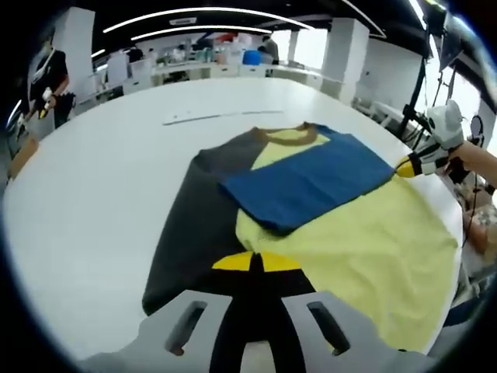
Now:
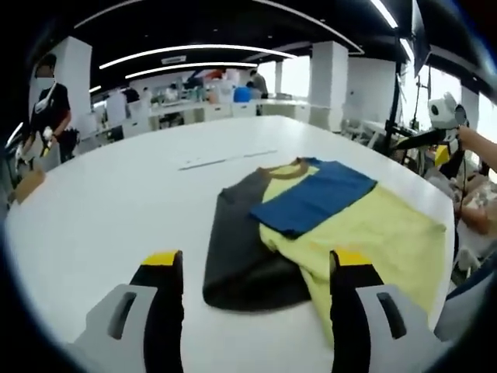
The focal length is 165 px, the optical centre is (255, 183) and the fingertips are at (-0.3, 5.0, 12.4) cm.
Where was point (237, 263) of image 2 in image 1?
[191, 269]
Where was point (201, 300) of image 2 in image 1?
[141, 316]
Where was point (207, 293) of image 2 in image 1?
[148, 306]
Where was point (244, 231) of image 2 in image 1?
[213, 219]
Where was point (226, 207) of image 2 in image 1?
[197, 177]
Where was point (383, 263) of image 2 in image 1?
[392, 284]
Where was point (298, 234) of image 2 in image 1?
[285, 227]
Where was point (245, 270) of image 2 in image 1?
[202, 280]
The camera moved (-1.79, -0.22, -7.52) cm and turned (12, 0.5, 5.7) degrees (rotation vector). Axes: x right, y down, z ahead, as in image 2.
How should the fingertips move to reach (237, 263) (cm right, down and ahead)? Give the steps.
Same point in image 1: (191, 269)
Lens distortion: large, but it mostly cancels out here
Corrected for the turn = (191, 269) rotated by (-12, -0.5, -5.7) degrees = (191, 327)
Disparity in y = 327 - 263 = 64 px
Pixels from centre = 327 - 183 = 144 px
Depth = (focal length · move down - pixels from centre · move ahead) / disparity = (165 · (-0.22) - 144 · (-7.52)) / 64 = (-36.3 - (-1082.88)) / 64 = 1046.58 / 64 = 16.4 cm
Right of the camera ≈ -2.0 cm
Down from the camera ≈ 8.7 cm
From the fingertips = (right, down, depth) - fingertips = (-2.0, 8.7, 16.4) - (-0.3, 5.0, 12.4) = (-1.7, 3.7, 4.0) cm
Between the fingers? no
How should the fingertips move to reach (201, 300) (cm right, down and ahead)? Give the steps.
Same point in image 1: (141, 316)
Lens distortion: too large to triangulate
Depth ≈ 13.5 cm
Right of the camera ≈ -5.7 cm
Down from the camera ≈ 12.3 cm
From the fingertips = (right, down, depth) - fingertips = (-5.7, 12.3, 13.5) - (-0.3, 5.0, 12.4) = (-5.4, 7.3, 1.1) cm
Between the fingers? no
